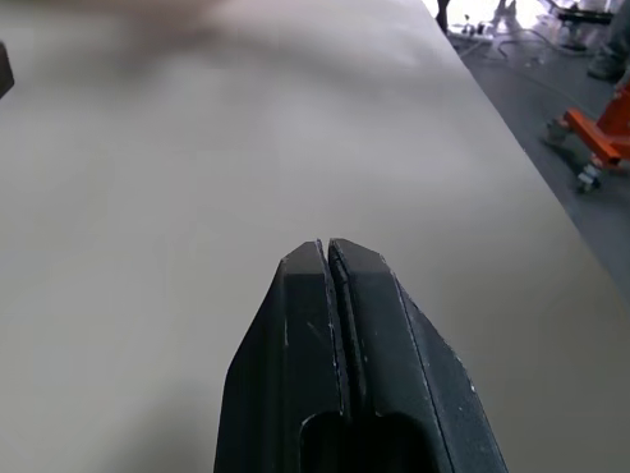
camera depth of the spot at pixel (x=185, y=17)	13 inches
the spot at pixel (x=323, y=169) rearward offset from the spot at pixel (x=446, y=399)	6 inches
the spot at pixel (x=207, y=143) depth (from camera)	9 inches
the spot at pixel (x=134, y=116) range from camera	9 inches
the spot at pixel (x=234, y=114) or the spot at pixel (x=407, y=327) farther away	the spot at pixel (x=234, y=114)
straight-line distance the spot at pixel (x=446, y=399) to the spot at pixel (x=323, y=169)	6 inches
